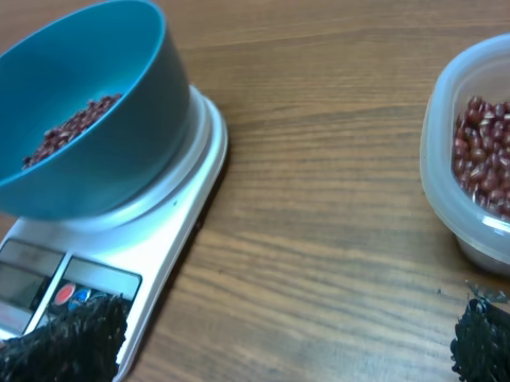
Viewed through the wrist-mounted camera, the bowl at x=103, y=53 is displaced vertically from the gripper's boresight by 57 millimeters up.
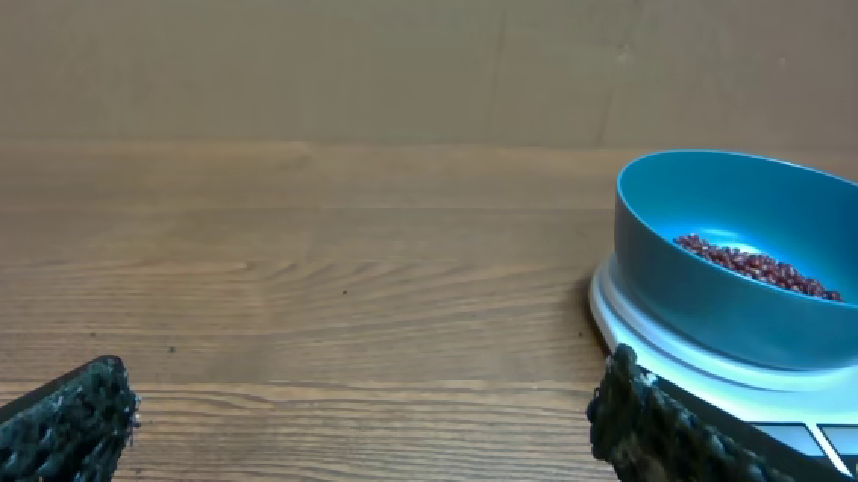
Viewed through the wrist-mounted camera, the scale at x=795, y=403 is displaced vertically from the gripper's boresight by 139 millimeters down.
